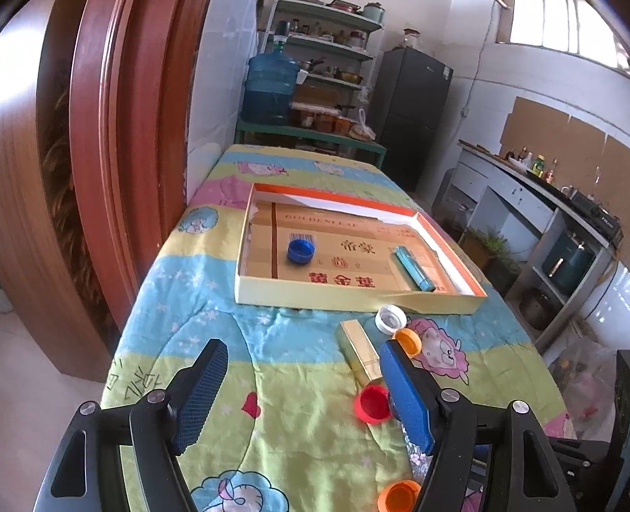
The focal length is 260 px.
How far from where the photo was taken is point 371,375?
180 mm

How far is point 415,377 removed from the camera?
83mm

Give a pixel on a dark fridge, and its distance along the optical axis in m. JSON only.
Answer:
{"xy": [412, 116], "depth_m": 2.051}

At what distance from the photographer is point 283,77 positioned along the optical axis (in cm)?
107.7

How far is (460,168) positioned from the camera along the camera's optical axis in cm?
151.1

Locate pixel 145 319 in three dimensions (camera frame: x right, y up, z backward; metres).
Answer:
(-0.146, -0.052, -0.185)

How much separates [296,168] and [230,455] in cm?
60.4

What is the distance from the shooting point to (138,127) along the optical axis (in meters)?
0.213

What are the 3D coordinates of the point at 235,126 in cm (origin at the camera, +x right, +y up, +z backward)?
(-37.9, 64.0, -112.7)

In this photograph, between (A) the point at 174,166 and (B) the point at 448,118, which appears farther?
(B) the point at 448,118

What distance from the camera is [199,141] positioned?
1.287 feet

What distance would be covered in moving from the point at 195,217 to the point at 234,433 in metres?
0.286

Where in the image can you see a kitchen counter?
(534,188)

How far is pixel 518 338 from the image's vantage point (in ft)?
0.911

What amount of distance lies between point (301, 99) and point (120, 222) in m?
1.274

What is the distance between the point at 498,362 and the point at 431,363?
10.8 centimetres

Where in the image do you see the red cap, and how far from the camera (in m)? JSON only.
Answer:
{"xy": [372, 404], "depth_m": 0.167}

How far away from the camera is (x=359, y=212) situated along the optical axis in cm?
44.5

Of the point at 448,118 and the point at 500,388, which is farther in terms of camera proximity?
the point at 448,118

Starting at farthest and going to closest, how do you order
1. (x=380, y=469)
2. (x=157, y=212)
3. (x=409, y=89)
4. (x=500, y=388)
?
(x=409, y=89) > (x=157, y=212) > (x=500, y=388) > (x=380, y=469)
